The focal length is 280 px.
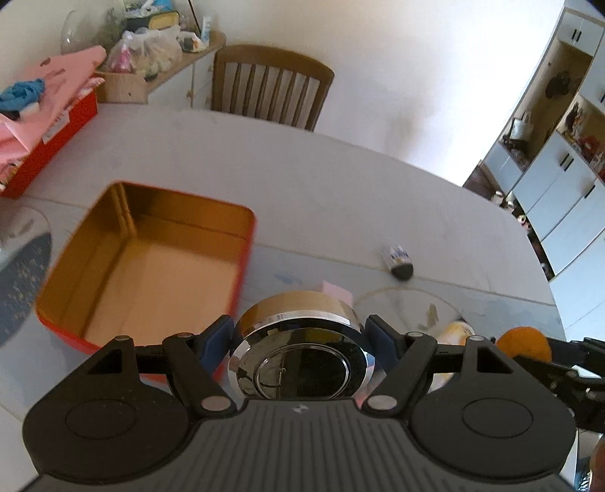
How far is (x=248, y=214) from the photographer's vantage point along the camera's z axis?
0.291 meters

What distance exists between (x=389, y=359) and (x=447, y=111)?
1279 mm

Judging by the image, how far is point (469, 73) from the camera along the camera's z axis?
845mm

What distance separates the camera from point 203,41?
2.375 feet

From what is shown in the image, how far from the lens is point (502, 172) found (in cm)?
224.9

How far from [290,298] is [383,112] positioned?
118.3 cm

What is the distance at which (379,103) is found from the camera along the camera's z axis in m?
1.039

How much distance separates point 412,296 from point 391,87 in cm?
99.0

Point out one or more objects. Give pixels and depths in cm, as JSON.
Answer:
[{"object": "chrome lid", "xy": [299, 352], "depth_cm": 11.9}, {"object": "wooden chair", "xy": [272, 57], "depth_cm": 86.4}, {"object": "grey table", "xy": [340, 189], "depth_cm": 44.4}, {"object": "small dark-capped bottle", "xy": [398, 261], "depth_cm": 36.0}]

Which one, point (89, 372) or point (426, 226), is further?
point (426, 226)

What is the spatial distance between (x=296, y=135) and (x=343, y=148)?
0.095 m

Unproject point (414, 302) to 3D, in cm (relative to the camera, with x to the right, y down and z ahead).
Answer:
(15.1, 6.6, 34.7)

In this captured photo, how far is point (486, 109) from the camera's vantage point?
3.144 feet

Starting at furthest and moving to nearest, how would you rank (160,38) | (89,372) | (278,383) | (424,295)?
(160,38), (424,295), (278,383), (89,372)

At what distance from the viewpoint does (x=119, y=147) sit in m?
0.394

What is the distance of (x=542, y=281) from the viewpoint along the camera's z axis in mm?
460

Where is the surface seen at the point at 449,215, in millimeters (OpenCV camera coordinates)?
(288, -70, 486)

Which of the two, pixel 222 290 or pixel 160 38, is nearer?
pixel 222 290
